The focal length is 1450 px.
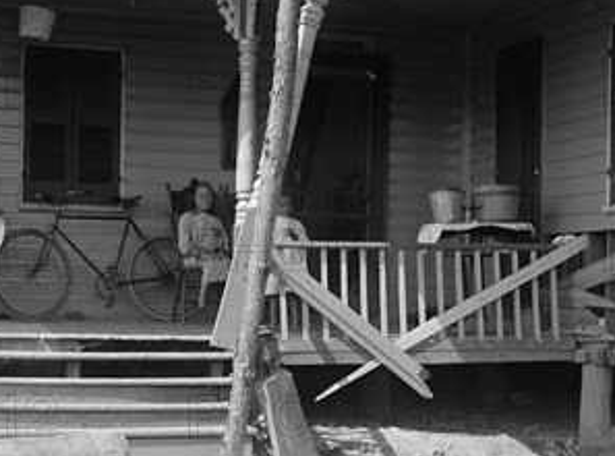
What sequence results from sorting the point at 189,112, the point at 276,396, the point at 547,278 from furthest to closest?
the point at 189,112 > the point at 547,278 > the point at 276,396

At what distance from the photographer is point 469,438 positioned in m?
11.5

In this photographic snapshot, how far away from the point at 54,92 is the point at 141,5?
1.25 metres

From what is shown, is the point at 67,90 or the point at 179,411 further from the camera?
the point at 67,90

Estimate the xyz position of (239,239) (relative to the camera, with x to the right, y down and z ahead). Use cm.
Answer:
(-54, 9, 1142)

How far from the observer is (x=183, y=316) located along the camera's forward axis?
44.9 ft

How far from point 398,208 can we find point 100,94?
10.8ft

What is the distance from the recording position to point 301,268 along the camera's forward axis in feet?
37.0

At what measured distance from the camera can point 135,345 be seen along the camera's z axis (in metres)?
11.6

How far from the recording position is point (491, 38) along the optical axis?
14.8 meters

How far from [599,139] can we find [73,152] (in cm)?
529

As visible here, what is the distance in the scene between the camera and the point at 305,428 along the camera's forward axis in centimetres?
1041

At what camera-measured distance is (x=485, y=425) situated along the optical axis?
12.3 metres

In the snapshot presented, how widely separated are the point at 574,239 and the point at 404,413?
215 cm

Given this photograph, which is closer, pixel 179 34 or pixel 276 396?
pixel 276 396

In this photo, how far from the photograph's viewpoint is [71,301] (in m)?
14.4

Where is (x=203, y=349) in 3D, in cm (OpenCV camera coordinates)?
(-82, 96, 1162)

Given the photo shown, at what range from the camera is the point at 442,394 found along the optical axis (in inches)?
518

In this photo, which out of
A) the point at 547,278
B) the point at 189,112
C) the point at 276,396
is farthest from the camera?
the point at 189,112

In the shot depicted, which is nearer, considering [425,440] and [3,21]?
[425,440]

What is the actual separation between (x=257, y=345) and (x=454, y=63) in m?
5.99

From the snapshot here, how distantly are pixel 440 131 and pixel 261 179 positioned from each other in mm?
5620

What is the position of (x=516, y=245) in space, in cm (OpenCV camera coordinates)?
(173, 15, 1191)
